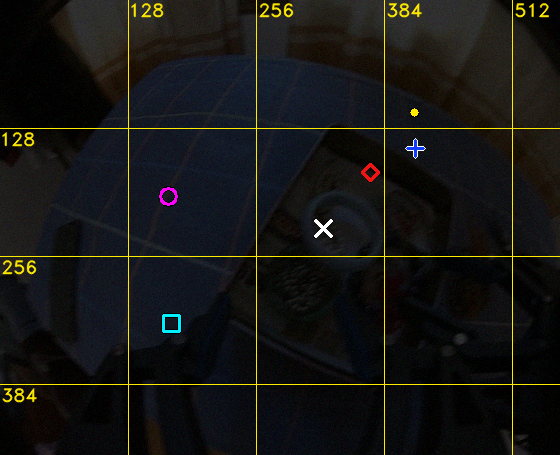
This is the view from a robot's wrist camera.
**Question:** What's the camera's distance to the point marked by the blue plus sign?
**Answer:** Approximately 23.8 cm.

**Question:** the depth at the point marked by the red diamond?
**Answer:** Approximately 21.5 cm.

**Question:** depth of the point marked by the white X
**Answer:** Approximately 18.4 cm.

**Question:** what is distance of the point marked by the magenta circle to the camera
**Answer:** Approximately 20.2 cm.

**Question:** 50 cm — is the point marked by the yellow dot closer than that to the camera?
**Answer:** Yes.

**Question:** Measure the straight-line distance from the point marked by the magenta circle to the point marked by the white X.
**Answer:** Approximately 16.1 cm.

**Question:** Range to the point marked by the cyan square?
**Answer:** Approximately 16.3 cm.

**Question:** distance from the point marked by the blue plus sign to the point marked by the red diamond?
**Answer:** Approximately 10.8 cm.

